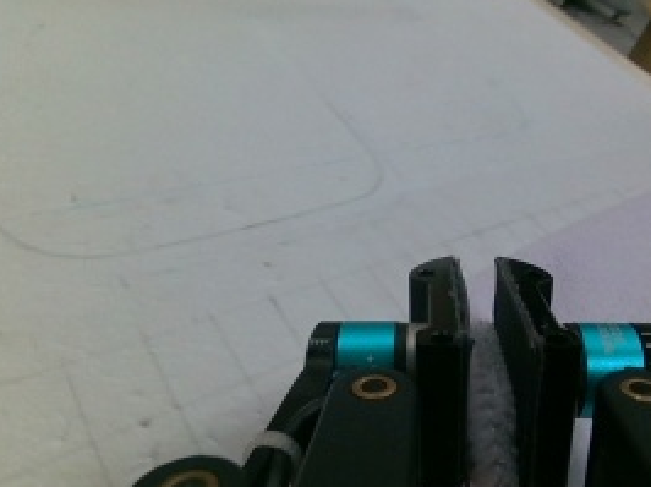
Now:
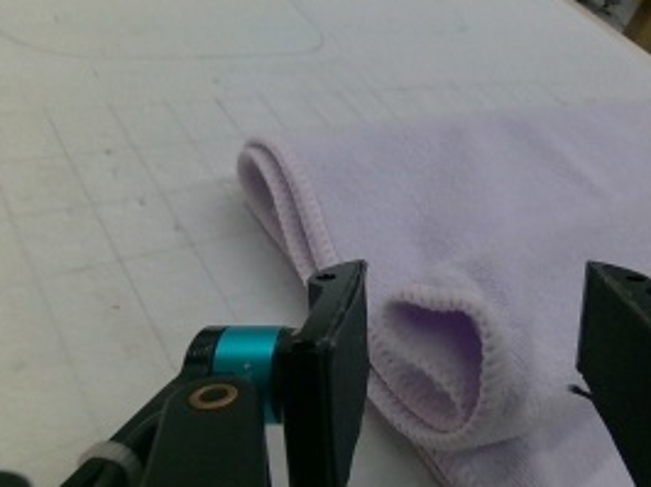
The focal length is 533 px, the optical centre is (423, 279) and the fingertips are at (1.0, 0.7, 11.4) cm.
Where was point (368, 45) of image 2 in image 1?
[430, 169]
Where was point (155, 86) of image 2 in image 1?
[197, 289]
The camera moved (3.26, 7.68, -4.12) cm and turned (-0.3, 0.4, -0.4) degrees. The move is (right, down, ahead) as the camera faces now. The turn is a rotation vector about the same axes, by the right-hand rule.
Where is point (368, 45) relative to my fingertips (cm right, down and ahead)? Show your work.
Match in image 1: (430, 169)
Lens distortion: small
With the camera's turn undone = (430, 169) rotated by (0.3, -0.4, 0.4) degrees = (427, 166)
Parallax in y = 166 - 45 = 121 px
Pixels from centre = 166 - 279 = -113 px
Depth = (focal length * move down - pixels from centre * move ahead) / parallax = (533 * 7.68 - (-113) * (-4.12)) / 121 = (4093.44 - 465.56) / 121 = 3627.88 / 121 = 30.0 cm
Right of the camera = (x - centre x) * depth / focal length = (368 - 423) * 30.0 / 533 = -3.1 cm
Down from the camera = (y - centre y) * depth / focal length = (45 - 279) * 30.0 / 533 = -13.2 cm
From the fingertips = (right, down, depth) - fingertips = (-3.1, -13.2, 30.0) - (1.0, 0.7, 11.4) = (-4.1, -13.9, 18.6) cm
If I closed now, would that point be between the fingertips? no
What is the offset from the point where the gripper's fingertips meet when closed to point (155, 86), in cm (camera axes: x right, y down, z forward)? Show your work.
Match in image 1: (197, 289)
Lens distortion: small
With the camera's turn undone = (197, 289) rotated by (0.3, -0.4, 0.4) degrees = (193, 285)
Parallax in y = 285 - 86 = 199 px
Pixels from centre = 285 - 279 = 6 px
Depth = (focal length * move down - pixels from centre * move ahead) / parallax = (533 * 7.68 - 6 * (-4.12)) / 199 = (4093.44 - (-24.72)) / 199 = 4118.16 / 199 = 20.7 cm
Right of the camera = (x - centre x) * depth / focal length = (155 - 423) * 20.7 / 533 = -10.4 cm
Down from the camera = (y - centre y) * depth / focal length = (86 - 279) * 20.7 / 533 = -7.5 cm
From the fingertips = (right, down, depth) - fingertips = (-10.4, -7.5, 20.7) - (1.0, 0.7, 11.4) = (-11.4, -8.2, 9.3) cm
If I closed now, would that point be between the fingertips? no
